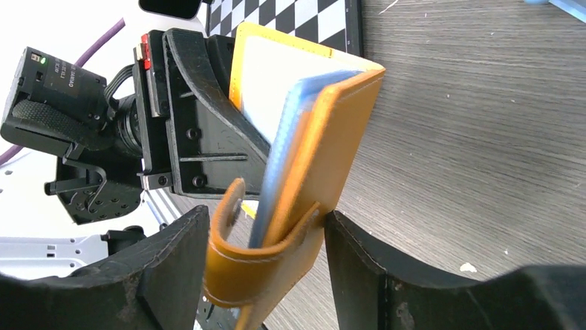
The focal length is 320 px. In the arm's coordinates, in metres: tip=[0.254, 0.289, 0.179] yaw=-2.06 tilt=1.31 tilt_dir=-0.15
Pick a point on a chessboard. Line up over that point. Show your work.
Chessboard: pixel (324, 21)
Spot straight below the gripper: (432, 235)
Gap right in the picture ≈ -0.069 m
Gap up in the picture ≈ 0.226 m
Picture right, in the arm's axes = (cos(yaw), sin(yaw)) = (cos(-2.06), sin(-2.06)) = (-0.470, -0.883)
Picture up, in the arm's axes = (-sin(yaw), cos(yaw)) = (0.883, -0.470)
Move = gap right × picture right + gap up × picture up = -0.069 × (-0.470, -0.883) + 0.226 × (0.883, -0.470) = (0.232, -0.045) m
Goal = tip + move = (0.254, 0.289) + (0.232, -0.045) = (0.486, 0.244) m
Distance to move = √(0.232² + (-0.045)²) = 0.236 m
Already lined up (within 0.02 m)? 0.236 ≥ 0.02, so no
